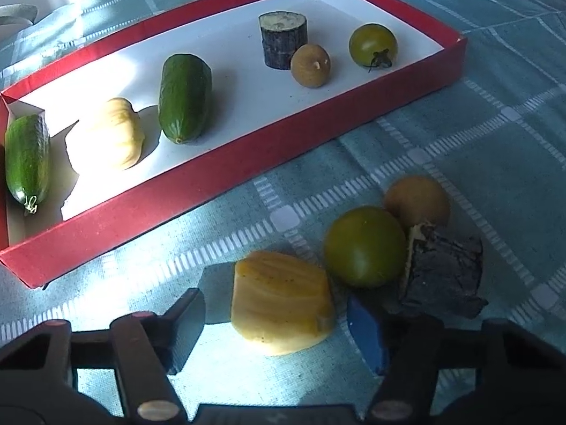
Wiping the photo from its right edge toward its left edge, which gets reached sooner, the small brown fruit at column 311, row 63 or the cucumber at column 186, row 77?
the small brown fruit
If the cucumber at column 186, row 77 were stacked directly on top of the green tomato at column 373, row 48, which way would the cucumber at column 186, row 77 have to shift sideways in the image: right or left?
right
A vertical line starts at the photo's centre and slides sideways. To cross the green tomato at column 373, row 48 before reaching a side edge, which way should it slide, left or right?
right
